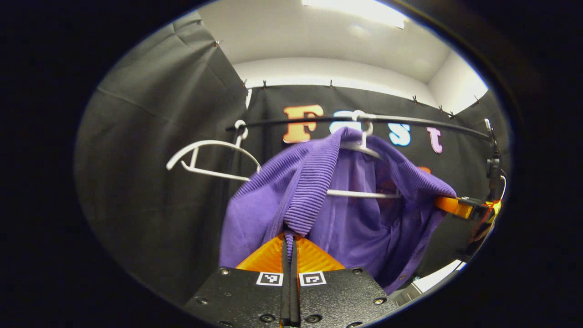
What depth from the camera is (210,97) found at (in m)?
0.584

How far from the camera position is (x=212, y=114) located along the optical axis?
2.103 feet

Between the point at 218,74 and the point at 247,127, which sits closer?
the point at 247,127

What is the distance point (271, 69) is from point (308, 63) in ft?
1.715

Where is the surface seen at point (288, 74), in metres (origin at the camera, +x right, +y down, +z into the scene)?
(-0.018, -1.301, 1.477)

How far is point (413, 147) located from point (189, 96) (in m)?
1.367

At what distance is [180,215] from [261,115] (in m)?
0.924

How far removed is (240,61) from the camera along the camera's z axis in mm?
1605

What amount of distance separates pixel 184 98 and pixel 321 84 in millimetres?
1017

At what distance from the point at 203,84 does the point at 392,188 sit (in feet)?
2.724

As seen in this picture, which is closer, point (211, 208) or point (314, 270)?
point (314, 270)

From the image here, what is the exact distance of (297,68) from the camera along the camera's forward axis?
1.498 meters

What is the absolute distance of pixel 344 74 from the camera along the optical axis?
144.4cm

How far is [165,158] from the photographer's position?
36.2 centimetres

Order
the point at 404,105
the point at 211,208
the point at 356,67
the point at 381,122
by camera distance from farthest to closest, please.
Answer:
1. the point at 356,67
2. the point at 404,105
3. the point at 211,208
4. the point at 381,122

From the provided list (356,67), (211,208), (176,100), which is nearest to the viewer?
(176,100)

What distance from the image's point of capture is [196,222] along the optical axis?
1.659 ft

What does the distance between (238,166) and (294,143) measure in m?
0.419

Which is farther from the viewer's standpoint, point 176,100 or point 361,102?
point 361,102

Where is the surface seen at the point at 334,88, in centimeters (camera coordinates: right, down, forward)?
(34.9, -70.7, 97.3)

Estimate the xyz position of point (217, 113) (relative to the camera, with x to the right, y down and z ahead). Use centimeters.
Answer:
(-40.1, -33.2, 68.6)

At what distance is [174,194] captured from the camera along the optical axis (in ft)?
1.315

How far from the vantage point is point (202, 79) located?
0.476 m
